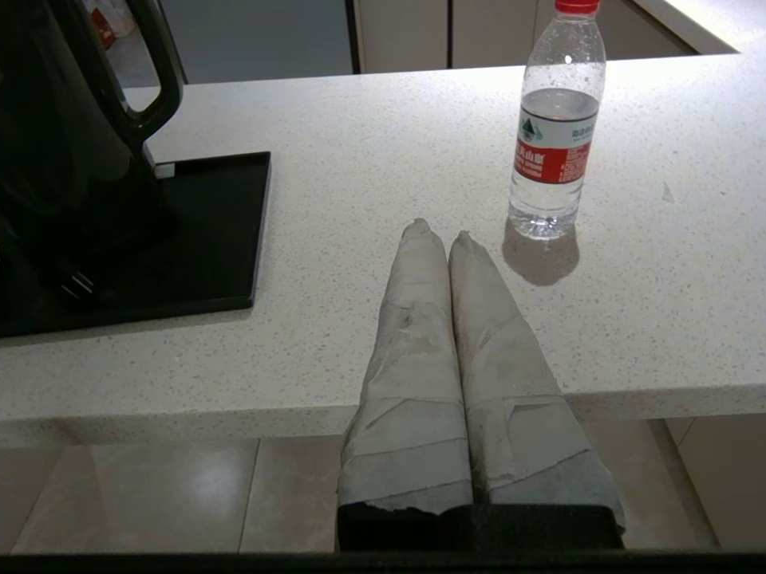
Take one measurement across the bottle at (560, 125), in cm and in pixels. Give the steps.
Actual size ≈ 5.9 cm
Edges: (517, 121), (594, 129)
Size in the image = √((594 - 517)² + (129 - 121)²) = 77 px
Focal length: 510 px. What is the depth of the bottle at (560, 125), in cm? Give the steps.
Distance from the camera = focal length × actual size / size in the image = 510 × 5.9 / 77 = 39.1 cm
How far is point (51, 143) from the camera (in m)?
0.402
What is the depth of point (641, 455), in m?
1.081
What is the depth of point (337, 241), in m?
0.479
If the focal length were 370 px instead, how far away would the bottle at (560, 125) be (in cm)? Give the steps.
Distance from the camera = focal length × actual size / size in the image = 370 × 5.9 / 77 = 28.4 cm
